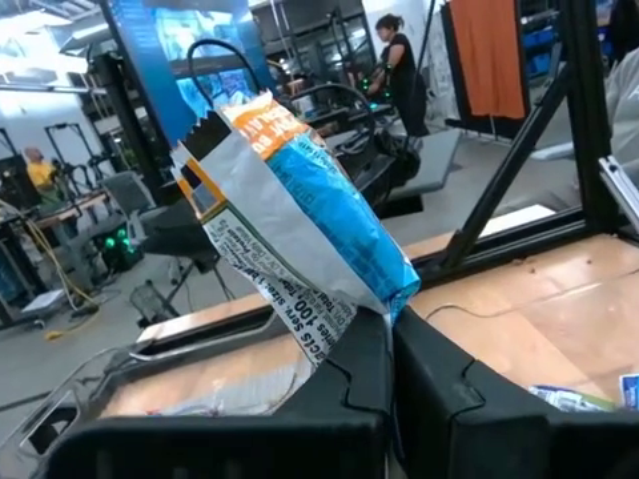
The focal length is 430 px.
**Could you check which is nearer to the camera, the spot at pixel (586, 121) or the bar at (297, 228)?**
bar at (297, 228)

